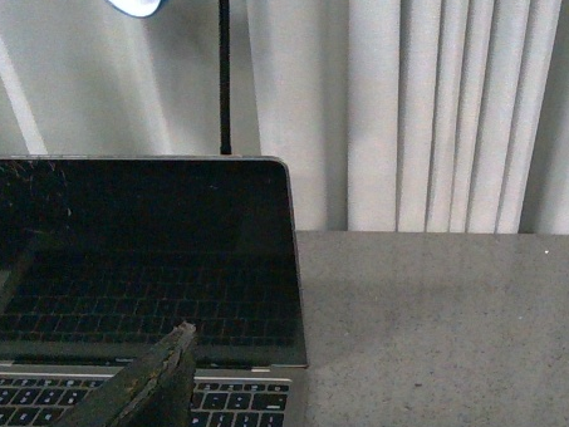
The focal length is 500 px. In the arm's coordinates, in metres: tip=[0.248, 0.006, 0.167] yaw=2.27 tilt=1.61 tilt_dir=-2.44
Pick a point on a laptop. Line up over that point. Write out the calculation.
Laptop: at (45, 299)
Where the gripper would land: below the picture
Offset right in the picture ≈ -0.247 m
Offset up in the picture ≈ 0.226 m
Picture right, in the arm's axes = (cos(yaw), sin(yaw)) = (cos(2.27), sin(2.27)) = (-0.644, 0.765)
Picture up, in the arm's axes = (-sin(yaw), cos(yaw)) = (-0.765, -0.644)
Move = offset right * picture right + offset up * picture up = -0.247 * (-0.644, 0.765) + 0.226 * (-0.765, -0.644) = (-0.014, -0.334) m
Target = tip + move = (0.248, 0.006) + (-0.014, -0.334) = (0.234, -0.328) m
Distance to move = sqrt((-0.014)^2 + (-0.334)^2) = 0.334 m
Lined up before moving (within 0.02 m)? 0.334 >= 0.02, so no
